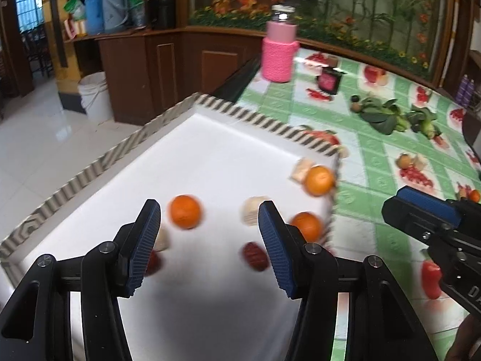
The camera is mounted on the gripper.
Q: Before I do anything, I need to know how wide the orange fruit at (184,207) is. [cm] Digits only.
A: 2.8
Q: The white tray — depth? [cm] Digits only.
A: 13.4
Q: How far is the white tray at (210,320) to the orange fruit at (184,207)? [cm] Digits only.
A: 9.8
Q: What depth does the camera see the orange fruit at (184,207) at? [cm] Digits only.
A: 18.6
